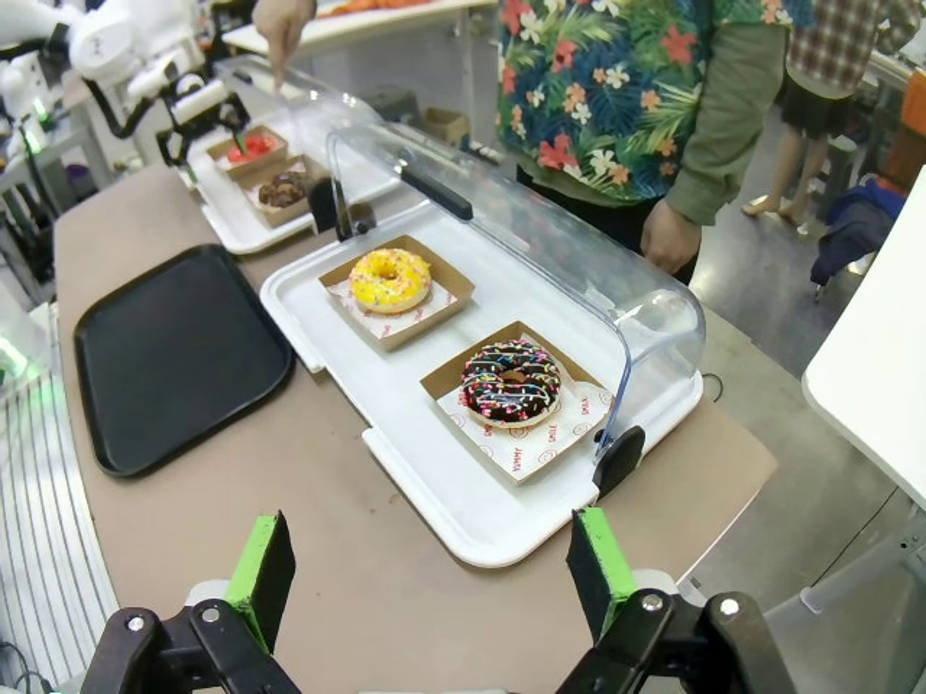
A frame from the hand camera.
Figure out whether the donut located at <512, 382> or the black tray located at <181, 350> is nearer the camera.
the donut
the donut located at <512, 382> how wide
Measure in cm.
8.9 cm
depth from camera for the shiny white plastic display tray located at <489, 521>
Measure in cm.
42.3 cm
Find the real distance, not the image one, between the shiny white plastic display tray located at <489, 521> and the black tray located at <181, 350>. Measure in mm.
419 mm
